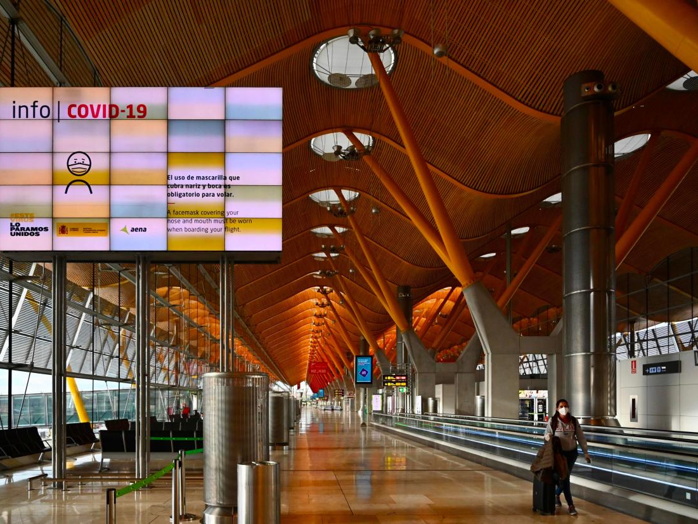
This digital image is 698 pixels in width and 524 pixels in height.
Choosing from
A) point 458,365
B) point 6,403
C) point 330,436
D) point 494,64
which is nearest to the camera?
point 6,403

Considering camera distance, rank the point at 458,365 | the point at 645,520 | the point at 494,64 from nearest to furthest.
the point at 645,520
the point at 494,64
the point at 458,365

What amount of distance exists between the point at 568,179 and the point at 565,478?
993 centimetres

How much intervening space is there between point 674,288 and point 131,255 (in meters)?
34.9

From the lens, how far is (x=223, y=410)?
906 cm

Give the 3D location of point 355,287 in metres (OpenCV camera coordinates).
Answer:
(0.52, 2.07, 61.90)

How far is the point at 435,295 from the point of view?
238ft

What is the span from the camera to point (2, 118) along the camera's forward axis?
1163 centimetres

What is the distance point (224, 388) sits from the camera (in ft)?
30.0

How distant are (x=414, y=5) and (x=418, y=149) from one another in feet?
14.6

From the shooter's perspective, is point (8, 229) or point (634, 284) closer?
point (8, 229)

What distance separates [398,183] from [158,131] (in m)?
22.4

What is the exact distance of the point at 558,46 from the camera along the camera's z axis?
2030 cm

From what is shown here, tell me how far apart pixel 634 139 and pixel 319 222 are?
18.7 m

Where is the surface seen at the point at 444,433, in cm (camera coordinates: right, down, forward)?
(311, 561, 2452)

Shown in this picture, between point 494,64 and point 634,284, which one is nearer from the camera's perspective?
point 494,64

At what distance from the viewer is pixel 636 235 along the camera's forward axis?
21921 mm

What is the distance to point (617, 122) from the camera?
2680 centimetres

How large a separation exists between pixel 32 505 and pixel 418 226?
18.2m

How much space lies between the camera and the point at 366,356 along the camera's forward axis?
164 ft

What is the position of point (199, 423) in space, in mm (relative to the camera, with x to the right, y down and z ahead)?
(-4796, 5172, 24069)

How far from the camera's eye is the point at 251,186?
11.4m

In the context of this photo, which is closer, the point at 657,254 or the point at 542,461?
the point at 542,461
